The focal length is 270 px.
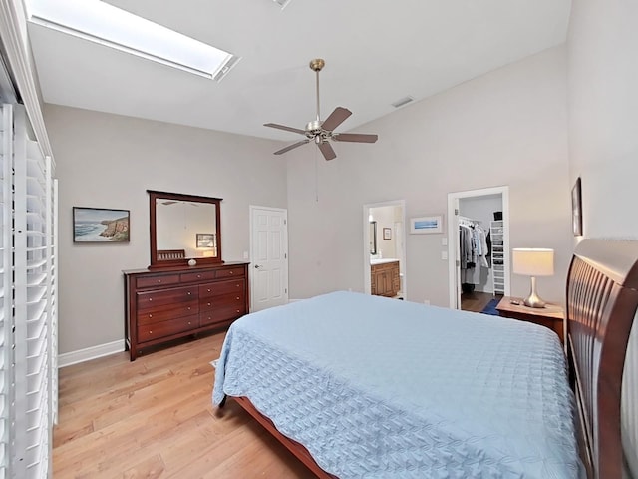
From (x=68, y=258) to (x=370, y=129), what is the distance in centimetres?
446

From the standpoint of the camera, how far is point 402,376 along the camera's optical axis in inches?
50.9

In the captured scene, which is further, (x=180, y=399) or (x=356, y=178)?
(x=356, y=178)

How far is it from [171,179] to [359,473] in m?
4.01

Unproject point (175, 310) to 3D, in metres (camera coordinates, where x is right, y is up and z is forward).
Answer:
(-1.83, -0.91, 3.49)

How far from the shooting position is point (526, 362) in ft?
4.56

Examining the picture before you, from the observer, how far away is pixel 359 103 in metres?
3.73

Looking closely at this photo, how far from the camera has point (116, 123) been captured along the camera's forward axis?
345 centimetres

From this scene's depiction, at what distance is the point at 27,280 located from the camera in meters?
1.18

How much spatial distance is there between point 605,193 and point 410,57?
2.19 m

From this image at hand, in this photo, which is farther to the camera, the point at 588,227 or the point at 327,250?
the point at 327,250

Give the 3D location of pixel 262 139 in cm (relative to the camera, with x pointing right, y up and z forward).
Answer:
(-102, 182, 497)

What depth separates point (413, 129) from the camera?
3.99 m

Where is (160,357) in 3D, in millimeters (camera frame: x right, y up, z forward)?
(-1859, -1390, 3219)

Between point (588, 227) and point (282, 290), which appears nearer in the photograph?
point (588, 227)

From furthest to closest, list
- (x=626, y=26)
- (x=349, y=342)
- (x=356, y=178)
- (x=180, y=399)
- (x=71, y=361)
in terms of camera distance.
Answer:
1. (x=356, y=178)
2. (x=71, y=361)
3. (x=180, y=399)
4. (x=349, y=342)
5. (x=626, y=26)

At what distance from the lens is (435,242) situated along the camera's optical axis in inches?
150

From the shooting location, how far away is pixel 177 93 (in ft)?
10.3

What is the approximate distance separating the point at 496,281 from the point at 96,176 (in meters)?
7.18

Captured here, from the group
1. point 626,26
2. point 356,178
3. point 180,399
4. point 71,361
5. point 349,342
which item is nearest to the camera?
point 626,26

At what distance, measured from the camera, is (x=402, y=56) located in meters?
2.76

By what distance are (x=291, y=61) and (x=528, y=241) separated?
10.5 feet

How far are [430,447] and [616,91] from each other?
5.51 ft
